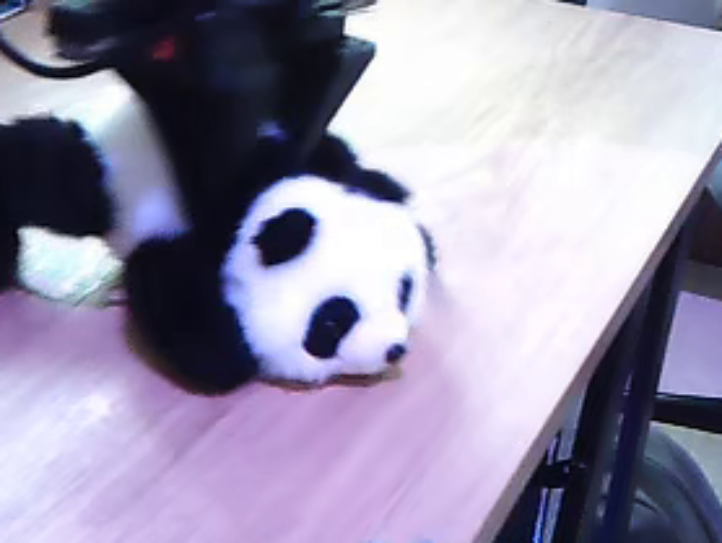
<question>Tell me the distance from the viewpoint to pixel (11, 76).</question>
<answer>The depth is 62.8cm.</answer>
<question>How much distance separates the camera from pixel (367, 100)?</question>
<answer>Roughly 61.4cm.</answer>
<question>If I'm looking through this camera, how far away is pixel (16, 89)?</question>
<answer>Depth: 61.1cm.</answer>
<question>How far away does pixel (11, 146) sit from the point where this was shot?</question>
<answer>Depth: 42.4cm.</answer>
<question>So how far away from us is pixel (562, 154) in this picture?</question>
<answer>Its depth is about 56.5cm.</answer>
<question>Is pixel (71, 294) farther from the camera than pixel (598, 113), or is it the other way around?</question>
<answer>Pixel (598, 113), by depth.</answer>
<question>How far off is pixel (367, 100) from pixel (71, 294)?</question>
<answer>About 22.9cm apart.</answer>
